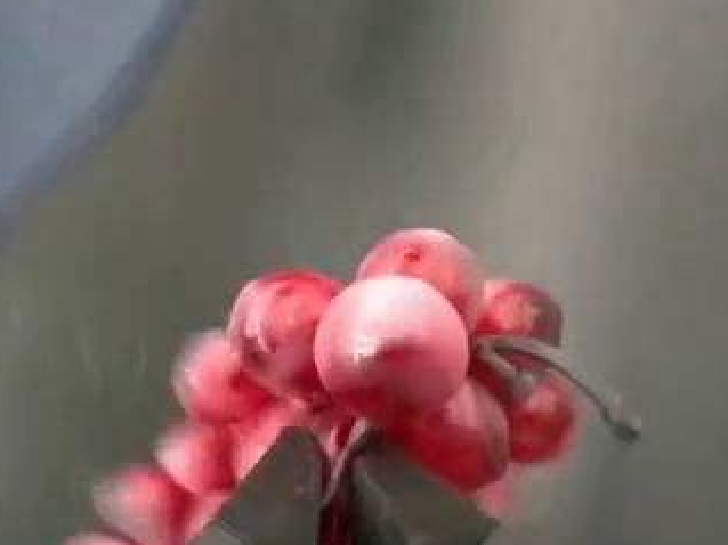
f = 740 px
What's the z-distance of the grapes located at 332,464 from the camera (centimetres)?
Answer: I'd say 9.3 centimetres.
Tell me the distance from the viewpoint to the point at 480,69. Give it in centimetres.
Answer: About 21.6 centimetres.
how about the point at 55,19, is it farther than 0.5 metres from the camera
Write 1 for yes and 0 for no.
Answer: 0
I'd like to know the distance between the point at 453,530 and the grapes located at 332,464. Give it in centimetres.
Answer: I'd say 2.4 centimetres.
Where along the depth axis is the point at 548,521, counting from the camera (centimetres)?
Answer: Estimated at 18.1 centimetres.
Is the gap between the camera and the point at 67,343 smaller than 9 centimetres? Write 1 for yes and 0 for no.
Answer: 0
